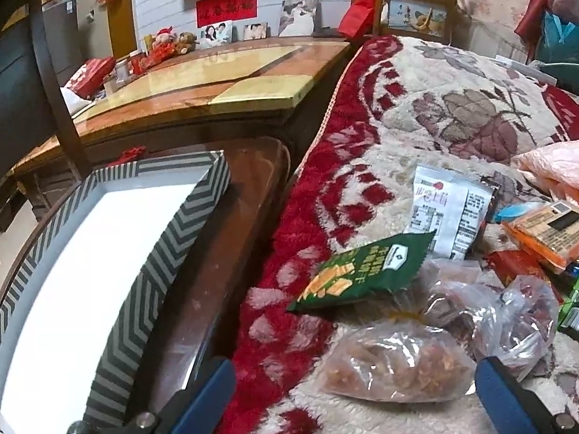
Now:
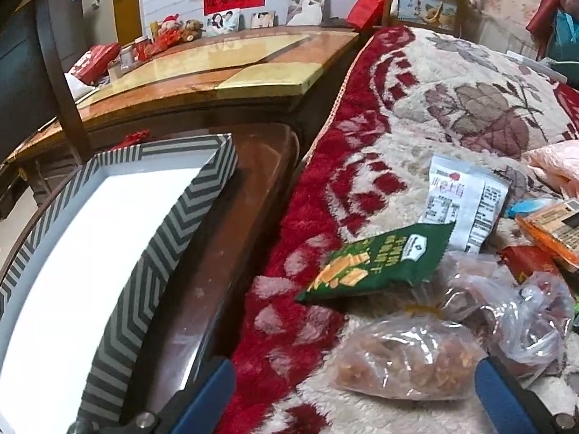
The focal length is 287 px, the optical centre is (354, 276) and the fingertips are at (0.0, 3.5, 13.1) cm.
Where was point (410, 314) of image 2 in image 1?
[393, 320]
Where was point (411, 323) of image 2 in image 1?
[394, 329]
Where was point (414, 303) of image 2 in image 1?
[396, 310]
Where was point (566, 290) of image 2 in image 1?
[549, 293]
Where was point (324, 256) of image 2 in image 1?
[314, 268]
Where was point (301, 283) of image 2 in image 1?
[292, 293]
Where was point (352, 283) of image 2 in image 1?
[338, 292]
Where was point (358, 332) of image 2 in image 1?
[346, 339]
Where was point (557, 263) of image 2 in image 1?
[543, 266]
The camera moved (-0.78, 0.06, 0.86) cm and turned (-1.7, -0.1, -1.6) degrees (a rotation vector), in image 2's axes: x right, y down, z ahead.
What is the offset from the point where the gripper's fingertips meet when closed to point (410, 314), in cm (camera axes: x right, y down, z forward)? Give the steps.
In image 1: (393, 320)
Lens distortion: small
Corrected for the turn = (393, 320) rotated by (1.7, 0.1, 1.6) degrees = (392, 312)
Shift in x = 392 - 410 = -18 px
Pixels from centre = 392 - 354 = 38 px
Depth = (focal length × move right - pixels from centre × move ahead) / shift = (287 × (-0.78) - 38 × 0.86) / (-18) = (-223.86 - 32.68) / (-18) = -256.54 / (-18) = 14.3 cm
Right of the camera = (x - centre x) × depth / focal length = (410 - 354) × 14.3 / 287 = 2.8 cm
Down from the camera = (y - centre y) × depth / focal length = (314 - 276) × 14.3 / 287 = 1.9 cm
From the fingertips = (right, down, depth) - fingertips = (2.8, 1.9, 14.3) - (0.0, 3.5, 13.1) = (2.8, -1.6, 1.2) cm
Is that point where the fingertips would close? no
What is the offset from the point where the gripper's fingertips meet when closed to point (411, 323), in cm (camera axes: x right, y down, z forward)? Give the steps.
In image 1: (394, 329)
Lens distortion: small
Corrected for the turn = (394, 329) rotated by (1.7, 0.1, 1.6) degrees = (393, 321)
Shift in x = 393 - 411 = -18 px
Pixels from centre = 393 - 354 = 39 px
Depth = (focal length × move right - pixels from centre × move ahead) / shift = (287 × (-0.78) - 39 × 0.86) / (-18) = (-223.86 - 33.54) / (-18) = -257.4 / (-18) = 14.3 cm
Right of the camera = (x - centre x) × depth / focal length = (411 - 354) × 14.3 / 287 = 2.8 cm
Down from the camera = (y - centre y) × depth / focal length = (323 - 276) × 14.3 / 287 = 2.3 cm
From the fingertips = (right, down, depth) - fingertips = (2.8, 2.3, 14.3) - (0.0, 3.5, 13.1) = (2.8, -1.2, 1.2) cm
Is that point where the fingertips would close? maybe
